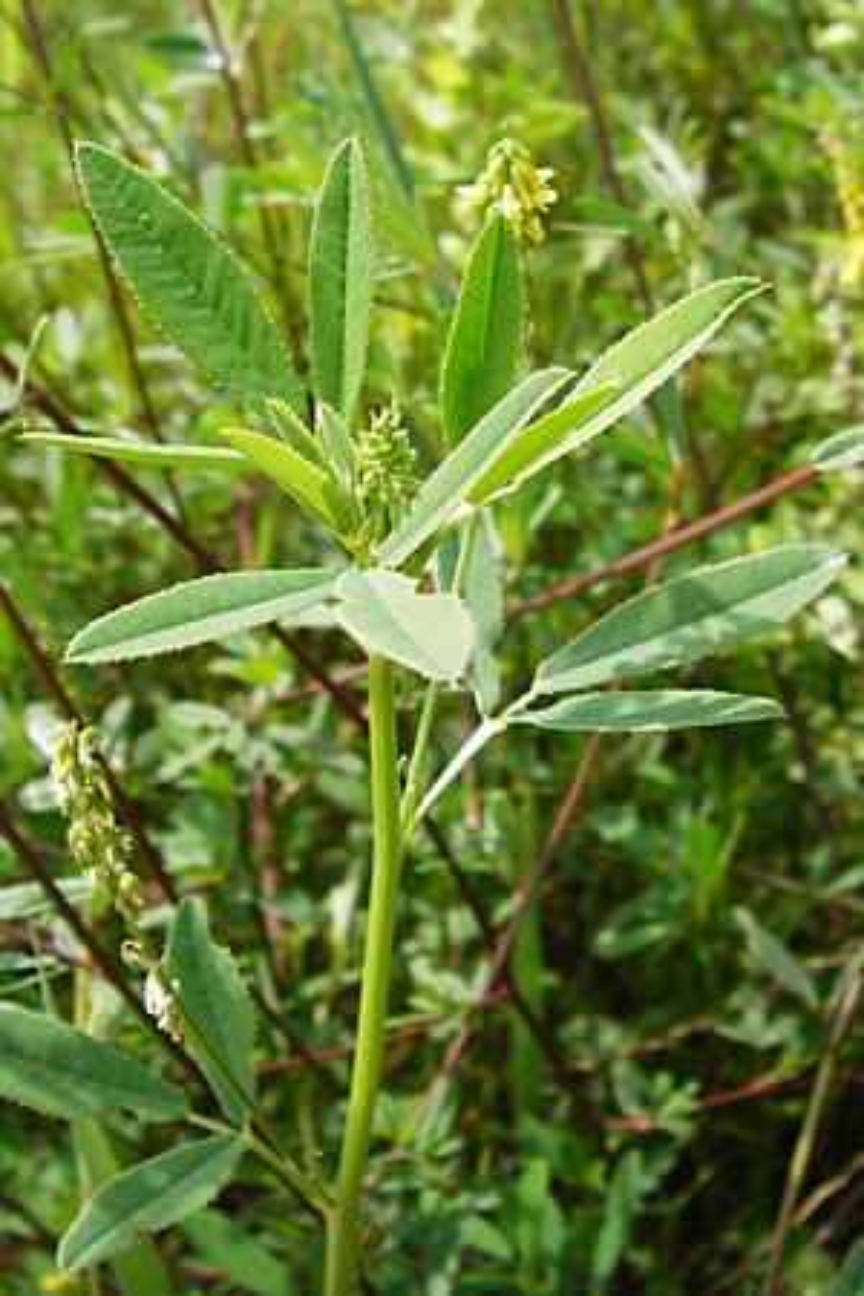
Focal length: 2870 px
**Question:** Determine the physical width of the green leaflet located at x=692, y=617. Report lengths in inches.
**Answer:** 0.3

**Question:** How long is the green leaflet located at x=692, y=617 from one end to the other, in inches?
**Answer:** 1.2

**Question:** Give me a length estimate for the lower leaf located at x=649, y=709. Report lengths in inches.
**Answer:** 1.0

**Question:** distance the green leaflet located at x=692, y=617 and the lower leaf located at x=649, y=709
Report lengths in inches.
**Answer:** 0.5

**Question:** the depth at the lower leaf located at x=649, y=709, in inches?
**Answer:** 10.2

